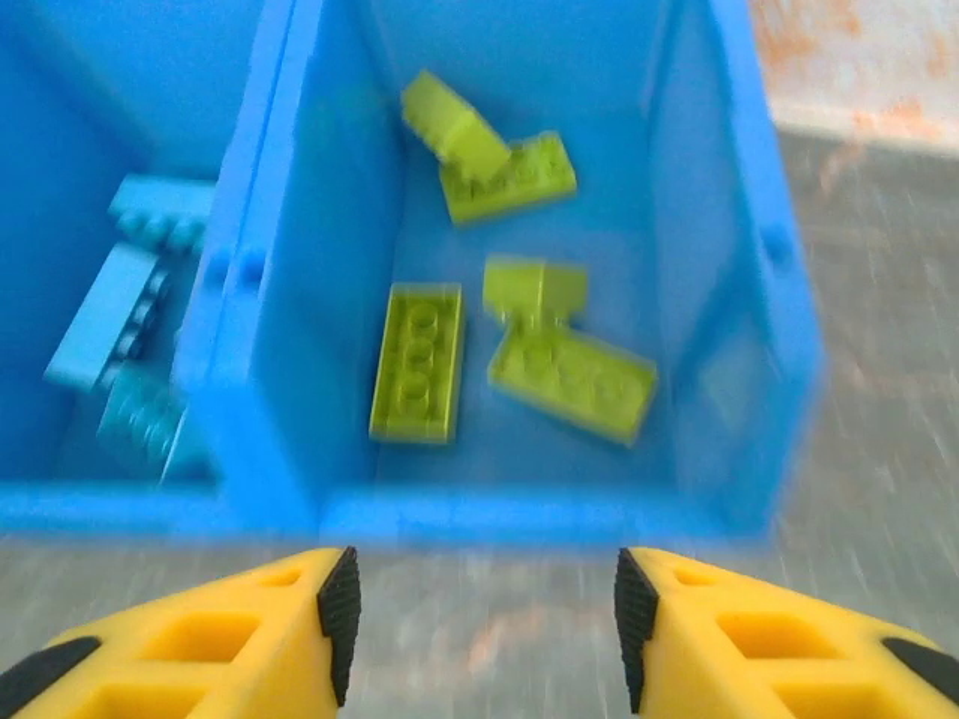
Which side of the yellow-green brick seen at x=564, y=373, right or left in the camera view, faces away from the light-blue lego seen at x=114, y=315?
Right.
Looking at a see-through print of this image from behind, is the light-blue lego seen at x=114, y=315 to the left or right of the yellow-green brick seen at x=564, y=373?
Right.
